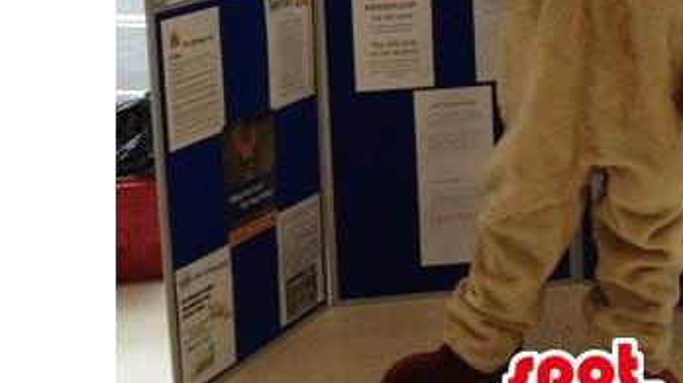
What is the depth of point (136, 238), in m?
3.84
